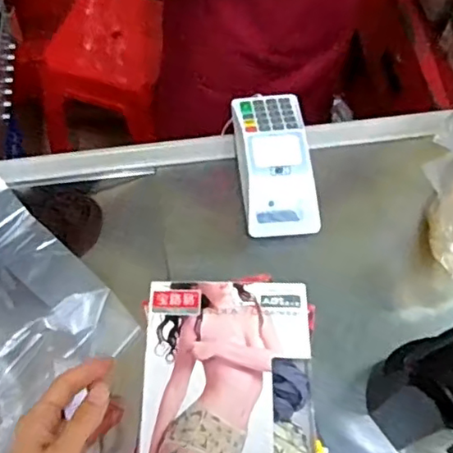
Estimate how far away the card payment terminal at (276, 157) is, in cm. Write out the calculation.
Opposite edges: (265, 95), (285, 237)
Real size ≈ 17.0 cm
Size in the image = √((285 - 265)² + (237 - 95)²) = 143 px
Focal length ≈ 590 px
Depth = focal length × real size / size in the image = 590 × 17.0 / 143 = 70.1 cm
